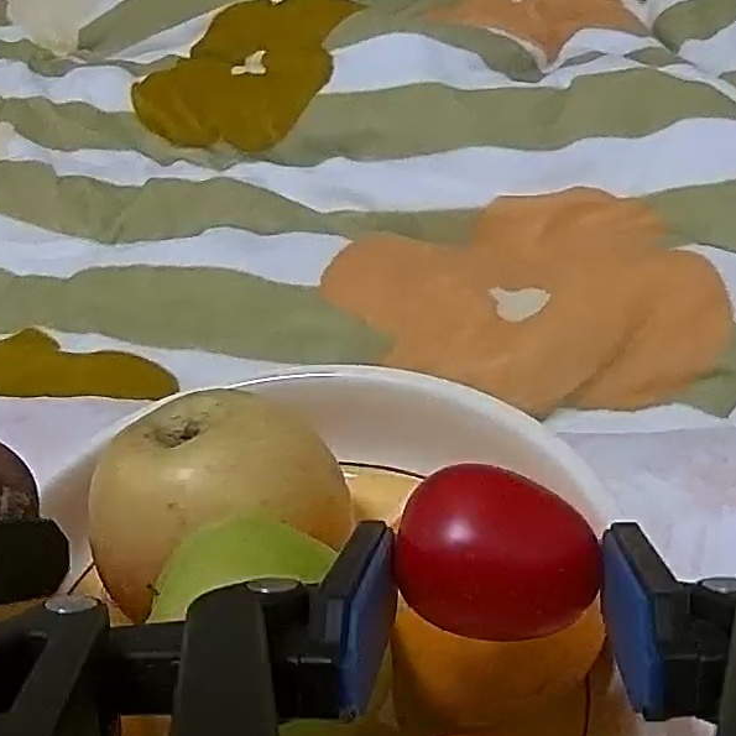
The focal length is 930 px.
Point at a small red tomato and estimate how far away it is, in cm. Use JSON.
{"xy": [494, 560], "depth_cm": 13.1}
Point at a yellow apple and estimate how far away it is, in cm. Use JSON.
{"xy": [199, 460], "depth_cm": 21.8}
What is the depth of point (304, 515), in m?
0.223
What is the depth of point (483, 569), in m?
0.131
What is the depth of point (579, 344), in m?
0.581
